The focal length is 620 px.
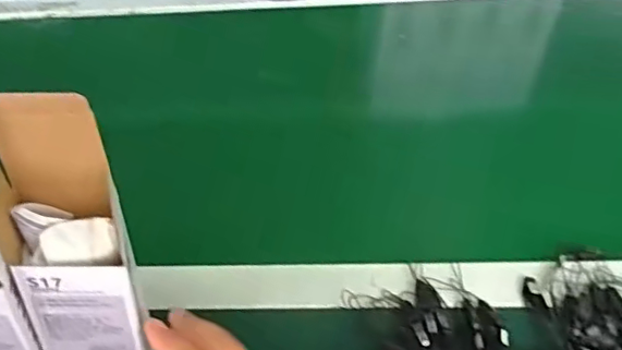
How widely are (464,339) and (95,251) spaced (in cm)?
28.8

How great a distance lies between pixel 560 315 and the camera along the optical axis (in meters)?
0.505

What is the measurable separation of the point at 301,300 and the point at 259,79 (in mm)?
281

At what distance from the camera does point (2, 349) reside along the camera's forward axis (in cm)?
33.7

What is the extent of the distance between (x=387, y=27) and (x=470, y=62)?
14.0cm

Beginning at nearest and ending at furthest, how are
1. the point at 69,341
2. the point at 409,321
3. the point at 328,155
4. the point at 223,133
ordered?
the point at 69,341, the point at 409,321, the point at 223,133, the point at 328,155

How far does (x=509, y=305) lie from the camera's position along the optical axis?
51.2cm

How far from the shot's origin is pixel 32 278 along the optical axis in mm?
311

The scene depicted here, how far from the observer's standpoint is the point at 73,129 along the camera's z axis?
0.302 m

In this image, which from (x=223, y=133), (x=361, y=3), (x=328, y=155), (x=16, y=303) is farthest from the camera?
(x=361, y=3)

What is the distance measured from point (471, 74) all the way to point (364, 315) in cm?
56.7

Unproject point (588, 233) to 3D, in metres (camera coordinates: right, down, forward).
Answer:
(0.286, 0.061, 0.713)

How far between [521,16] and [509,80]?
0.099 metres

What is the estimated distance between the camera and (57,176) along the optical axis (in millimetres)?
318

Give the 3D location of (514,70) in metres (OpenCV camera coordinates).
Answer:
(0.296, -0.158, 0.982)

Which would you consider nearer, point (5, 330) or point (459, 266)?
point (5, 330)

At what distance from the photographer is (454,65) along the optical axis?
94.7cm

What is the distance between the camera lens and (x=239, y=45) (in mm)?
669

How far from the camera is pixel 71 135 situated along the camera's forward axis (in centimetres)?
30.4

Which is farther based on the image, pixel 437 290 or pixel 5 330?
pixel 437 290

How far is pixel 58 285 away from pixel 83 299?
0.017 metres

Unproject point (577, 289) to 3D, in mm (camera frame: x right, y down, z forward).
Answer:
(201, 88, 523)

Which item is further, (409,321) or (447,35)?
(447,35)
